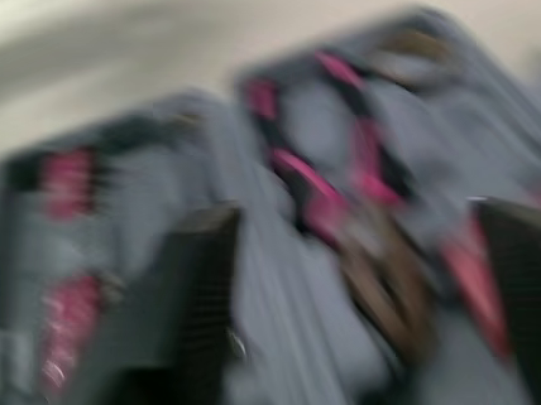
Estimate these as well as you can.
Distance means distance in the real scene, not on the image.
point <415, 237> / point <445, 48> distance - 12 cm.
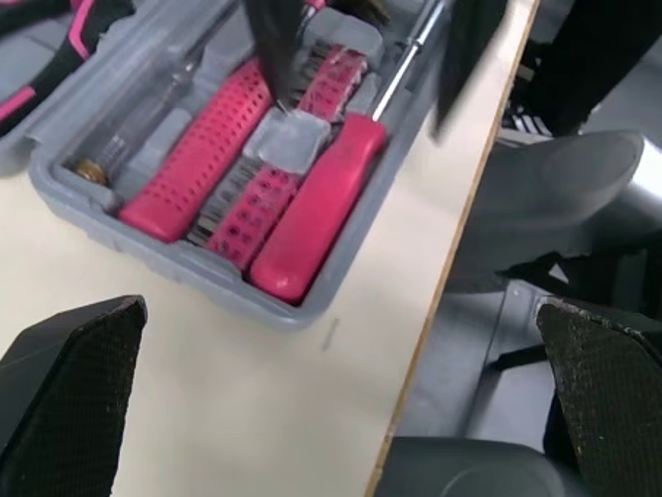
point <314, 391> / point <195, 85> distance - 14 cm.
